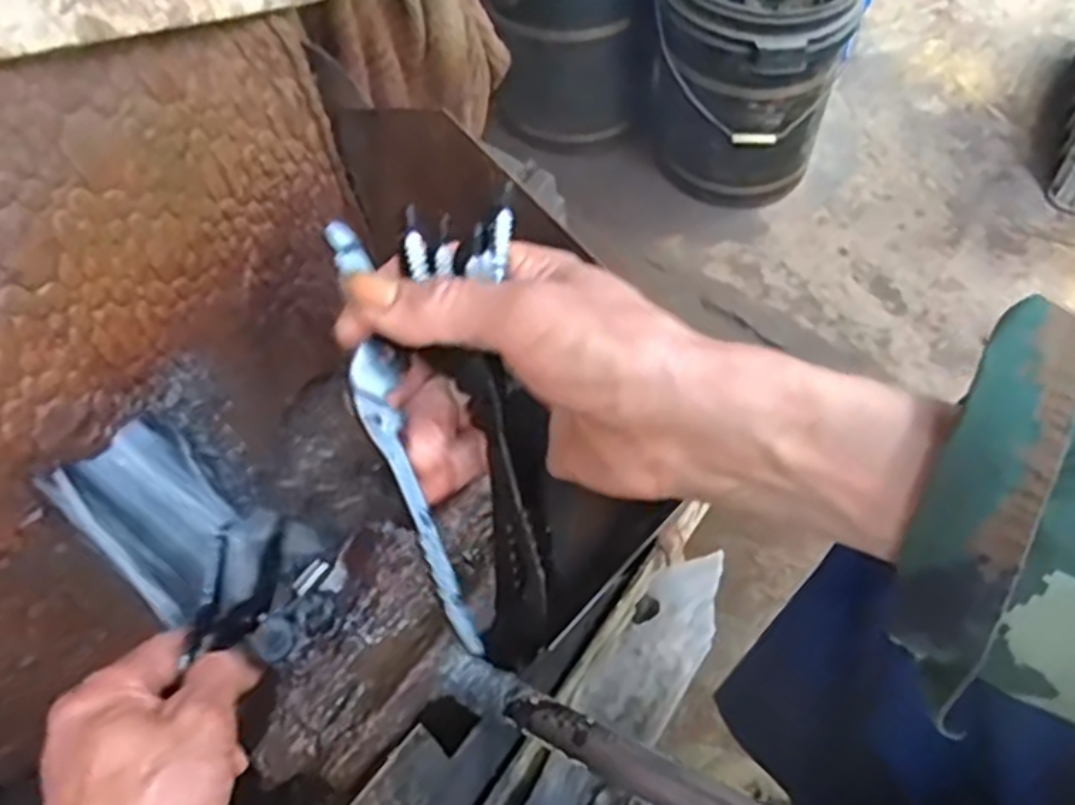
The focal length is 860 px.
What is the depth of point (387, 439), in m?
0.285
